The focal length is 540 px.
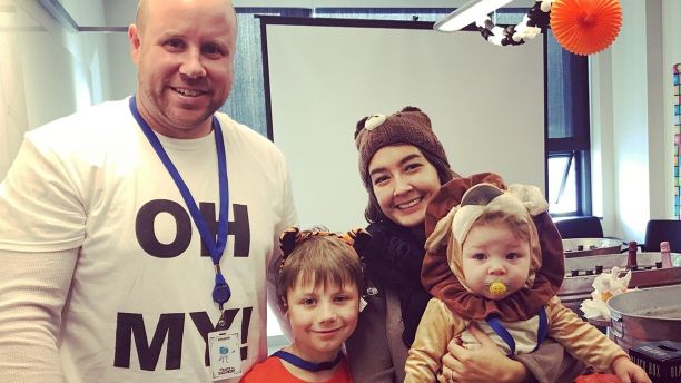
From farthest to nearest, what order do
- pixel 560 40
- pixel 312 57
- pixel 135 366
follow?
pixel 312 57 > pixel 560 40 > pixel 135 366

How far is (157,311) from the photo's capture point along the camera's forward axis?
1.18 metres

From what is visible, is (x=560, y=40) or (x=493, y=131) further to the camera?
(x=493, y=131)

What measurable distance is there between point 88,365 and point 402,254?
749mm

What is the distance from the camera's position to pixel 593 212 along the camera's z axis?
17.0 feet

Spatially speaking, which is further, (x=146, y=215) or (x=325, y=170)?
(x=325, y=170)

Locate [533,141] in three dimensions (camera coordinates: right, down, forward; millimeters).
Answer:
(1497, -384, 4184)

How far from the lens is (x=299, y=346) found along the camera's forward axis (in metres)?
1.30

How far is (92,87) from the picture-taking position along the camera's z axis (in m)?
3.32

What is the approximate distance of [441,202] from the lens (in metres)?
1.25

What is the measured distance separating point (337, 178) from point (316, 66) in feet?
2.55

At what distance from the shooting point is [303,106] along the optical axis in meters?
3.66

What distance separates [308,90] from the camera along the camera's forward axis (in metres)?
3.67

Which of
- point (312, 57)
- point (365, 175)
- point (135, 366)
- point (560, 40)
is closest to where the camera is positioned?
point (135, 366)

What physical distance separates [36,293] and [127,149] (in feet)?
1.16

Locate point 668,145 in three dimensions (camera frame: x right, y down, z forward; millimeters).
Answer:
(2741, -386, 4512)

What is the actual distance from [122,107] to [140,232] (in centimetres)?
34

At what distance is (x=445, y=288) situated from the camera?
1.18m

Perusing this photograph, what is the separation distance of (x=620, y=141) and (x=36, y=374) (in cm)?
505

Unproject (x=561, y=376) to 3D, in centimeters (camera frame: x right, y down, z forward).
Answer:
(50, 42, 122)

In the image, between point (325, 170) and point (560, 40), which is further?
point (325, 170)

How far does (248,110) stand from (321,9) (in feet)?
3.29

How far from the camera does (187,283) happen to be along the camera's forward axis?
3.96ft
